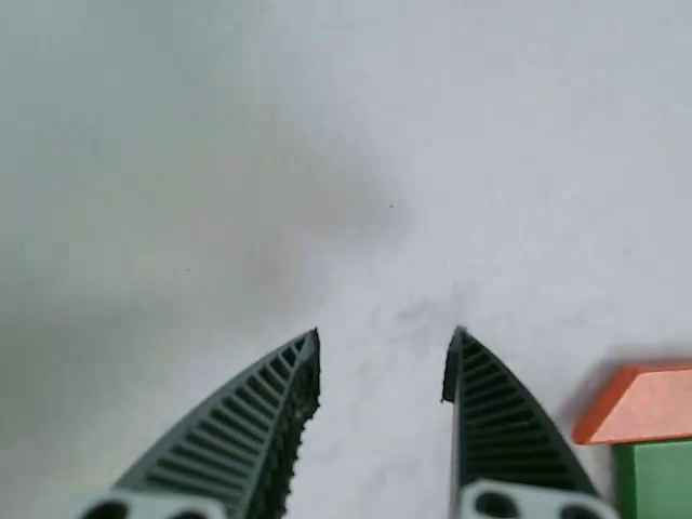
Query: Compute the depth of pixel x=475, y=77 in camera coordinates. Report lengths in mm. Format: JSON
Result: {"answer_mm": 165}
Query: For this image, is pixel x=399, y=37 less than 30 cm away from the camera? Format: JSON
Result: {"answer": true}
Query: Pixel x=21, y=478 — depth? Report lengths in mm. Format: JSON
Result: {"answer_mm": 142}
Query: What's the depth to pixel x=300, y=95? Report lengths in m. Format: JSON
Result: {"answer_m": 0.156}
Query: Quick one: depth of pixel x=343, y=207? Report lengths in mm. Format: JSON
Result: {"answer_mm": 158}
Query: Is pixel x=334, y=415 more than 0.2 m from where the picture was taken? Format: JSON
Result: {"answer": false}
